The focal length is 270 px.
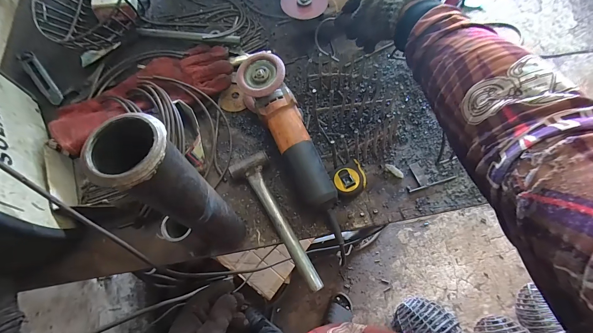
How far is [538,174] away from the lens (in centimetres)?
18.9

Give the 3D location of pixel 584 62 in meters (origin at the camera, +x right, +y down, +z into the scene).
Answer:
(1.733, -0.626, 1.627)

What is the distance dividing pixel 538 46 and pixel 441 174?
185.4cm

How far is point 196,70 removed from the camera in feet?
1.719

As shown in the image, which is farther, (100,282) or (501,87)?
(100,282)

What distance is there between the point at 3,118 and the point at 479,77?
643 mm

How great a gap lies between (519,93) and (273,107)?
0.324 metres

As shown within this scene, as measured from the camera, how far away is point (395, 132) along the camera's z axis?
507mm

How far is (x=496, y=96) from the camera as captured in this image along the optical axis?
24.0 centimetres

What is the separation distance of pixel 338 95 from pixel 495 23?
1.870 m

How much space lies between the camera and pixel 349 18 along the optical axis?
433 mm

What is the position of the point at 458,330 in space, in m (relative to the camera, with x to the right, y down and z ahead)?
(0.633, 0.643, 1.057)

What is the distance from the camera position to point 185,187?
22.4cm

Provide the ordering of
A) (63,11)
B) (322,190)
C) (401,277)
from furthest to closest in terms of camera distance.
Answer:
(401,277) > (63,11) > (322,190)

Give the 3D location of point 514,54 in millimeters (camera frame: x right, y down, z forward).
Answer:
(194, -100, 240)

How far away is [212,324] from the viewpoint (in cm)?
33.6

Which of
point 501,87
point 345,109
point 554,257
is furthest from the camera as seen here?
point 345,109

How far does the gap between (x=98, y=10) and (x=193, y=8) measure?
0.626ft

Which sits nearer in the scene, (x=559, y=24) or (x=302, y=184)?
(x=302, y=184)

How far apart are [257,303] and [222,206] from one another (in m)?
1.037

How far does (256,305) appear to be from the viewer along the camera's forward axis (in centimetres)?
118.2

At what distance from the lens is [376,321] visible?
116.4 cm

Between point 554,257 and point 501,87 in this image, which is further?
point 501,87
